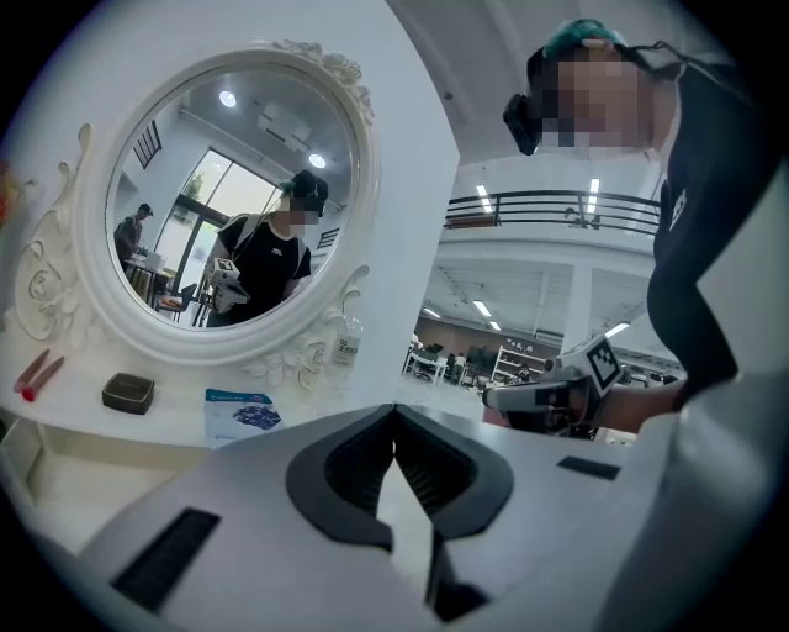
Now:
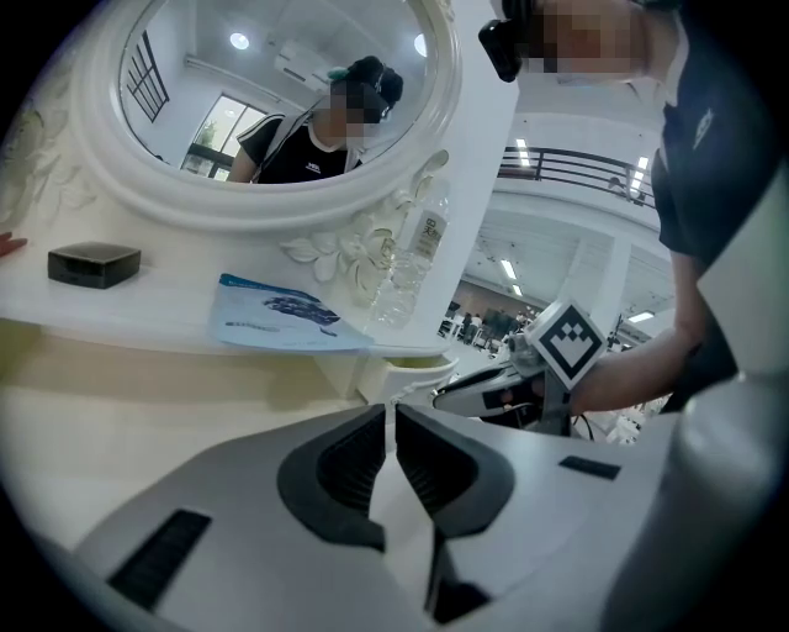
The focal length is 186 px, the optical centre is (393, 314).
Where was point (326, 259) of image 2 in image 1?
[274, 371]
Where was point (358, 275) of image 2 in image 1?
[300, 377]
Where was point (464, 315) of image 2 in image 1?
[447, 356]
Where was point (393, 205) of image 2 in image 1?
[322, 323]
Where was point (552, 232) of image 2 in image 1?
[516, 270]
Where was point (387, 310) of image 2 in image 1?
[321, 404]
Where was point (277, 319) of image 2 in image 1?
[242, 429]
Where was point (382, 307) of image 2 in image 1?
[318, 402]
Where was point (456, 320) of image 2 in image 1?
[440, 362]
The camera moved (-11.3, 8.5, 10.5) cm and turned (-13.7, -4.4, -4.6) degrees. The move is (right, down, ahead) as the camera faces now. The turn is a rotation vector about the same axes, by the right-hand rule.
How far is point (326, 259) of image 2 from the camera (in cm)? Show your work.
Same point in image 1: (274, 371)
Lens distortion: too large to triangulate
Estimated depth: about 23.5 cm
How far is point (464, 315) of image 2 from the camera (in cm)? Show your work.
Same point in image 1: (447, 356)
Lens distortion: small
Corrected for the turn = (447, 356) rotated by (13.7, 4.4, 4.6) degrees = (459, 316)
Parallax in x = 459 - 464 = -5 px, too small to triangulate
Estimated depth: about 496.8 cm
